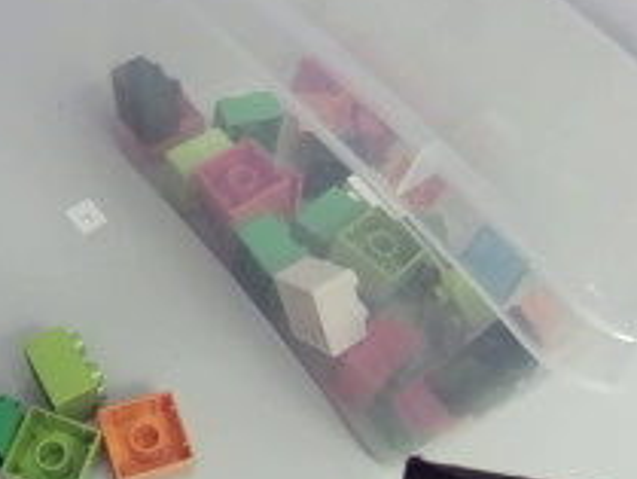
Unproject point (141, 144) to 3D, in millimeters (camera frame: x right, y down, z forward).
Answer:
(-87, -48, 336)

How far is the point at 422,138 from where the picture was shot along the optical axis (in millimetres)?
154

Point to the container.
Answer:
(565, 59)

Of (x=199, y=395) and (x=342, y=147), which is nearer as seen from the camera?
(x=342, y=147)

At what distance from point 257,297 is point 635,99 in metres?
0.19

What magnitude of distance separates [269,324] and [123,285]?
7.2cm

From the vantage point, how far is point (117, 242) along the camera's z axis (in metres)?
0.33

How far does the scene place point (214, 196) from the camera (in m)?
0.30

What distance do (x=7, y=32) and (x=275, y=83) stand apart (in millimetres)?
317

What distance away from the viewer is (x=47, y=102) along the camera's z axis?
0.38 meters

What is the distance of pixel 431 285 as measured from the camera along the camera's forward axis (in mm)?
197

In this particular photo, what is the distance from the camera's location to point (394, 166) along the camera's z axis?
0.519ft

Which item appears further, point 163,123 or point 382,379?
point 163,123

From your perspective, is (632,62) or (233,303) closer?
(632,62)

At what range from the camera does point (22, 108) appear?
37.4 centimetres

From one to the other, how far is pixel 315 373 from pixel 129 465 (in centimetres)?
9.1

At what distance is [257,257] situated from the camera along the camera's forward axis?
293 mm

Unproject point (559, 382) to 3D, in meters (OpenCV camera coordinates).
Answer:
(0.126, 0.071, 0.338)
